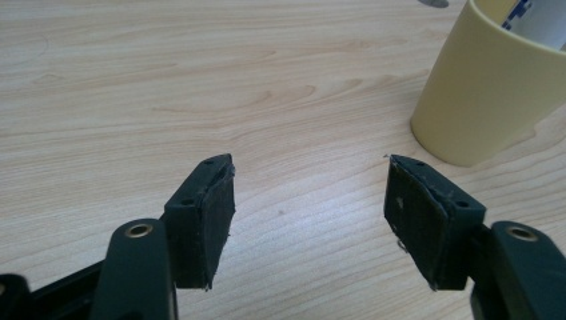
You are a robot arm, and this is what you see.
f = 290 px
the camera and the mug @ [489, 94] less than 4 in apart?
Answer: Nope
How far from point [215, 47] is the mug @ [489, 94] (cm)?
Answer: 23.8 cm
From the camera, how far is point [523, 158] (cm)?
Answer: 24.0 cm
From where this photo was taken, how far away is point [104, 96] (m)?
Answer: 0.234 m
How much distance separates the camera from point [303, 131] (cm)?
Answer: 23.3 cm
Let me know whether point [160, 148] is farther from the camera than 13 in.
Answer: Nope
